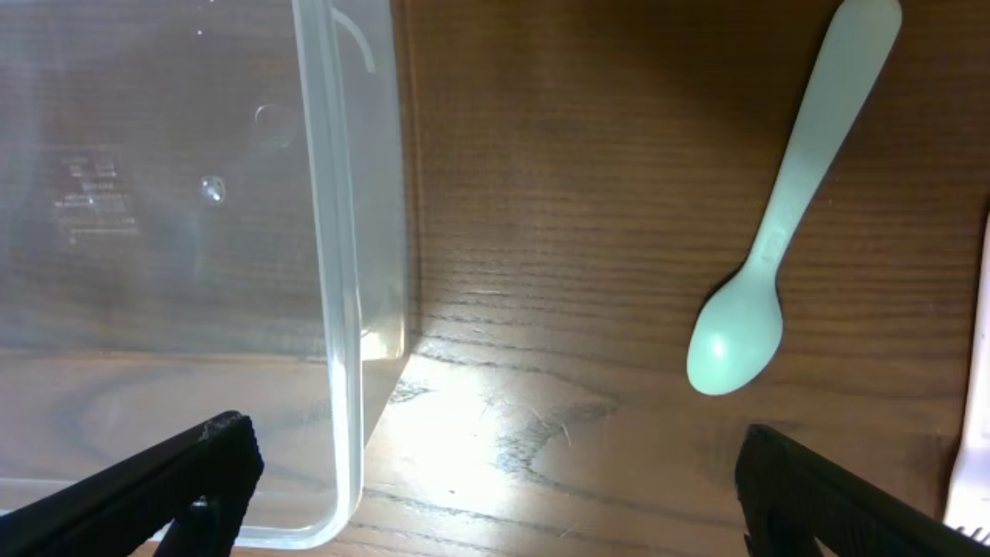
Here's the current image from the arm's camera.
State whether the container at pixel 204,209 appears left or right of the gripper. left
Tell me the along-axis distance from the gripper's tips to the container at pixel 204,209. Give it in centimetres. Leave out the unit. 14.1
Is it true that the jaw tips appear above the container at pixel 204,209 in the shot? no
